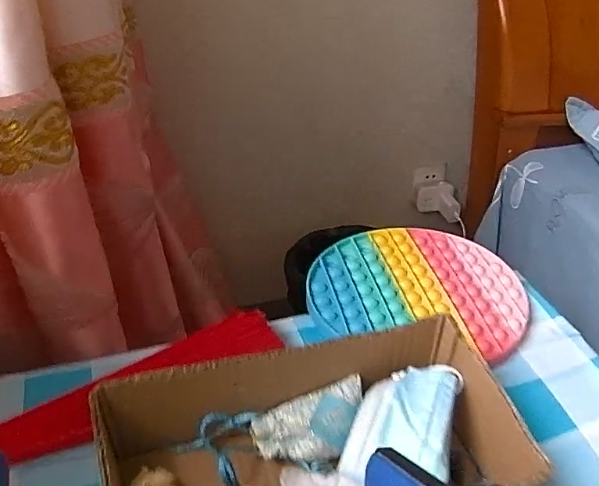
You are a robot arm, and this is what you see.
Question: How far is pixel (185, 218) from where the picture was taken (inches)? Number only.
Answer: 41.3

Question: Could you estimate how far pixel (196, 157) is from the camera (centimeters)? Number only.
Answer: 110.2

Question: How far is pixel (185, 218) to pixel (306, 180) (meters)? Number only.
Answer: 0.284

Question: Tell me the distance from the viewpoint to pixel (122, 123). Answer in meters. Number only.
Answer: 0.535

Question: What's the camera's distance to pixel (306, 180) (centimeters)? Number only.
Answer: 120.5

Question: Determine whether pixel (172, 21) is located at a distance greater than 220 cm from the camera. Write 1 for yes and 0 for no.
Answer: 0

